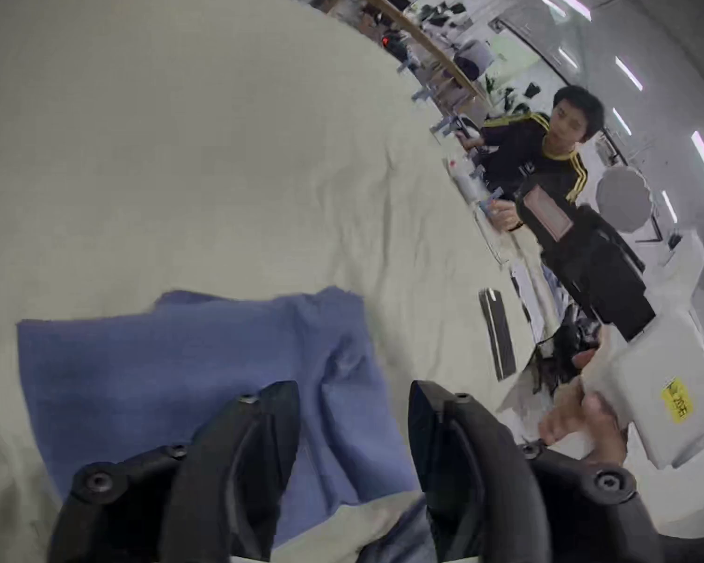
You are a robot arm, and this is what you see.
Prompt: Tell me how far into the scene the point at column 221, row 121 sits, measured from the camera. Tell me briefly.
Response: Approximately 22.0 cm.

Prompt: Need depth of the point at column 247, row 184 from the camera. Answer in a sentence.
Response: I'd say 22.1 cm.

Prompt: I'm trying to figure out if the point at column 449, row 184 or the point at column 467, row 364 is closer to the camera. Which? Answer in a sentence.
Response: That's the point at column 467, row 364.

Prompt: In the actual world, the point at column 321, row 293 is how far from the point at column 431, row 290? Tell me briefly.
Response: roughly 19.1 cm

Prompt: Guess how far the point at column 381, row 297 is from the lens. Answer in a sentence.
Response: The camera is 29.1 cm from the point at column 381, row 297.

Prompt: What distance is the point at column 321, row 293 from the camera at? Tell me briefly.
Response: 23.4 cm, roughly.

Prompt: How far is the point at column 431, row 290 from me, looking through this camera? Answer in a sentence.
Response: I'd estimate 36.4 cm.

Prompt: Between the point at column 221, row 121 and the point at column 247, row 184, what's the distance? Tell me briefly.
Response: ~8.5 cm

